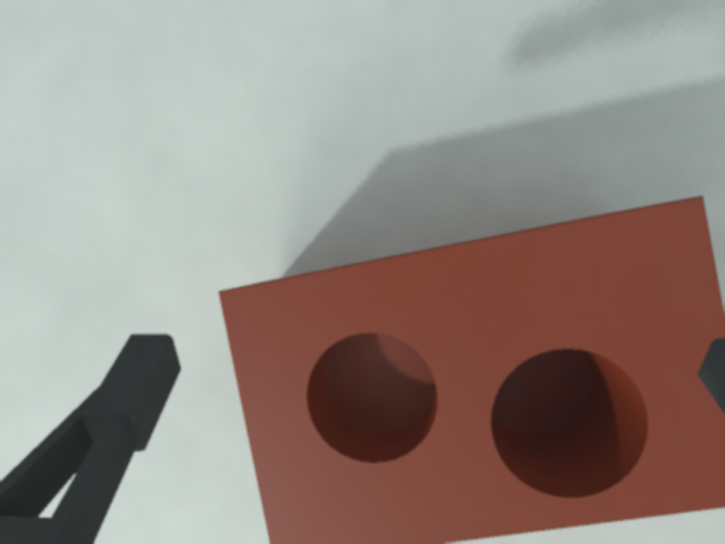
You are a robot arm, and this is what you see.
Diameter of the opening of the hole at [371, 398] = 38 millimetres
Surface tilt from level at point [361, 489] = 0 deg
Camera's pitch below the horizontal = 83 deg
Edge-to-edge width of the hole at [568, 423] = 42 millimetres
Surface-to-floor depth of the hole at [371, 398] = 25 millimetres
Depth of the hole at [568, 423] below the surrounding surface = 51 millimetres
